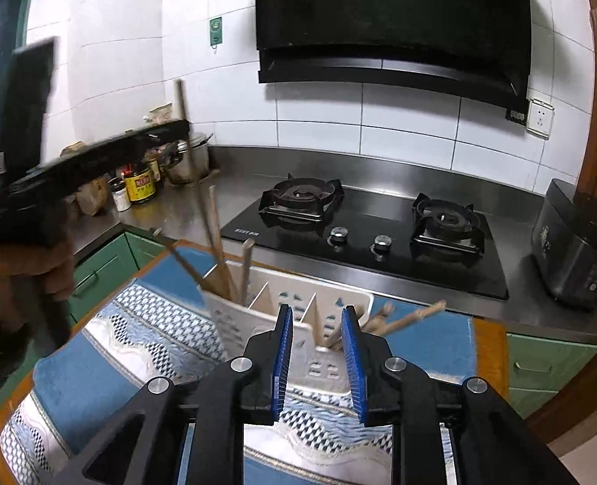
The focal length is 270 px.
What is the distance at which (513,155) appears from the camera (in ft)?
2.19

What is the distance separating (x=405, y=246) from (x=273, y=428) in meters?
0.52

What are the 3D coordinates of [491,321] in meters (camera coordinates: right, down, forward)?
(0.376, 0.156, 0.422)

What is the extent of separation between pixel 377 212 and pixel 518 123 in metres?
0.58

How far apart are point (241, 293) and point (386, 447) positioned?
251 mm

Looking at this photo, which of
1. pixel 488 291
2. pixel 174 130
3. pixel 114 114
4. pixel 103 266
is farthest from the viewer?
pixel 114 114

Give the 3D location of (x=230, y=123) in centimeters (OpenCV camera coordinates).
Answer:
(-29.8, -51.3, 107.3)

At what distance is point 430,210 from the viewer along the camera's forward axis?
70.6 centimetres

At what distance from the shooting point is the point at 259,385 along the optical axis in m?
0.07

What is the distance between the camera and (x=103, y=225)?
82.4 centimetres

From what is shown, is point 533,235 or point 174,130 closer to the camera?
point 174,130

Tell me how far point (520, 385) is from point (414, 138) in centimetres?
83.5

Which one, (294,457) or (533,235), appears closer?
(294,457)

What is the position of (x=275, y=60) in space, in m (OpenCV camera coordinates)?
(-0.092, -0.644, 0.809)

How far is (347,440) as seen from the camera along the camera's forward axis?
26.2 centimetres

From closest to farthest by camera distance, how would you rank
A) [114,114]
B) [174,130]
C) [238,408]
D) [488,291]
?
[238,408], [174,130], [488,291], [114,114]

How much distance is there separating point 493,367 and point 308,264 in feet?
1.42

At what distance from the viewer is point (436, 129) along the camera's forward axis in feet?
2.48

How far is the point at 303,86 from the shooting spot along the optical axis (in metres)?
0.87

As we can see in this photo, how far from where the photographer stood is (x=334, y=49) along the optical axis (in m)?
0.71

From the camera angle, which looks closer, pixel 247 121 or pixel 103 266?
pixel 103 266

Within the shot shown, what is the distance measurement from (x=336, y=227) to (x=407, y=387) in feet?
2.01

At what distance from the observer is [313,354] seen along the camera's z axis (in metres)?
0.28
